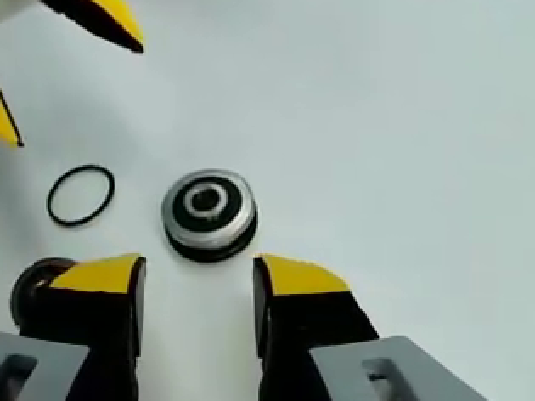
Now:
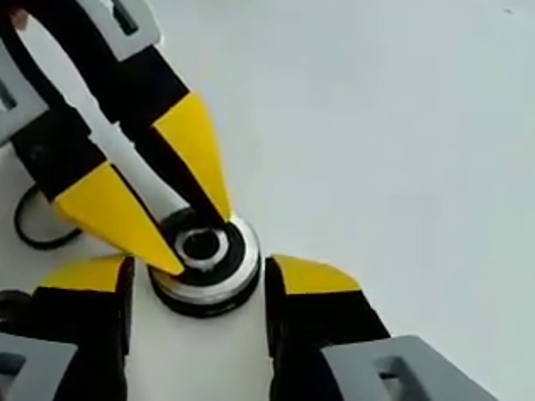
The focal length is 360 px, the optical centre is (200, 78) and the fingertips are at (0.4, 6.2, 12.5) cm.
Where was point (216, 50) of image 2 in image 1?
[208, 46]
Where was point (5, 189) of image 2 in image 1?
[36, 185]
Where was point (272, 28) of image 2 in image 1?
[259, 21]
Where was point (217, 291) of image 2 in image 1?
[220, 236]
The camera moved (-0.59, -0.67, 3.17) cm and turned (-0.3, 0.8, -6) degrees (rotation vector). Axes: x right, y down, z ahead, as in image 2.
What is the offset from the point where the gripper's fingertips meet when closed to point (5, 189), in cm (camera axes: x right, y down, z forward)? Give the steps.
Same point in image 1: (36, 185)
Lens distortion: too large to triangulate
Depth by eye ≈ 17.0 cm
Right of the camera ≈ -10.6 cm
Down from the camera ≈ 6.1 cm
Offset = (right, down, depth) - fingertips = (-10.6, 6.1, 17.0) - (0.4, 6.2, 12.5) = (-11.0, -0.1, 4.5) cm
Between the fingers? no
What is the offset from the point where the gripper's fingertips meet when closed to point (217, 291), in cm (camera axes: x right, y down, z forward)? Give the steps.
Same point in image 1: (220, 236)
Lens distortion: too large to triangulate
Depth by eye ≈ 10.6 cm
Right of the camera ≈ 0.6 cm
Down from the camera ≈ 7.2 cm
Offset = (right, down, depth) - fingertips = (0.6, 7.2, 10.6) - (0.4, 6.2, 12.5) = (0.2, 1.0, -1.9) cm
Between the fingers? maybe
